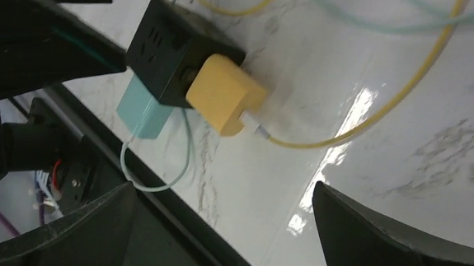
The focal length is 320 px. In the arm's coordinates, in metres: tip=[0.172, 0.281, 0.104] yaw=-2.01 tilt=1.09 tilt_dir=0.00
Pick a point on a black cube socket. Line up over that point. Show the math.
Black cube socket: pixel (175, 40)
Going straight down, the gripper lands at: (309, 182)
Error right in the picture ≈ -0.066 m
Error up in the picture ≈ 0.097 m
Picture right, in the arm's axes = (cos(yaw), sin(yaw)) = (cos(-2.01), sin(-2.01)) = (-0.425, -0.905)
Picture up, in the arm's axes = (-sin(yaw), cos(yaw)) = (0.905, -0.425)
Move = error right × picture right + error up × picture up = -0.066 × (-0.425, -0.905) + 0.097 × (0.905, -0.425) = (0.116, 0.019) m
Goal = tip + move = (0.172, 0.281) + (0.116, 0.019) = (0.288, 0.300) m
Distance to move = √(0.116² + 0.019²) = 0.118 m
Already lined up (within 0.02 m)? 0.118 ≥ 0.02, so no
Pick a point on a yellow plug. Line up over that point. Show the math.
Yellow plug: pixel (222, 91)
Going straight down, the gripper lands at: (309, 182)
Error right in the picture ≈ -0.040 m
Error up in the picture ≈ 0.062 m
Picture right, in the arm's axes = (cos(yaw), sin(yaw)) = (cos(-2.01), sin(-2.01)) = (-0.425, -0.905)
Picture up, in the arm's axes = (-sin(yaw), cos(yaw)) = (0.905, -0.425)
Move = error right × picture right + error up × picture up = -0.040 × (-0.425, -0.905) + 0.062 × (0.905, -0.425) = (0.073, 0.010) m
Goal = tip + move = (0.172, 0.281) + (0.073, 0.010) = (0.245, 0.291) m
Distance to move = √(0.073² + 0.010²) = 0.074 m
Already lined up (within 0.02 m)? 0.074 ≥ 0.02, so no
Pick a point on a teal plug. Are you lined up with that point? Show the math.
Teal plug: pixel (143, 116)
Going straight down, the gripper lands at: (309, 182)
Error right in the picture ≈ -0.114 m
Error up in the picture ≈ 0.052 m
Picture right, in the arm's axes = (cos(yaw), sin(yaw)) = (cos(-2.01), sin(-2.01)) = (-0.425, -0.905)
Picture up, in the arm's axes = (-sin(yaw), cos(yaw)) = (0.905, -0.425)
Move = error right × picture right + error up × picture up = -0.114 × (-0.425, -0.905) + 0.052 × (0.905, -0.425) = (0.096, 0.081) m
Goal = tip + move = (0.172, 0.281) + (0.096, 0.081) = (0.268, 0.362) m
Distance to move = √(0.096² + 0.081²) = 0.126 m
Lined up (within 0.02 m)? 0.126 ≥ 0.02, so no
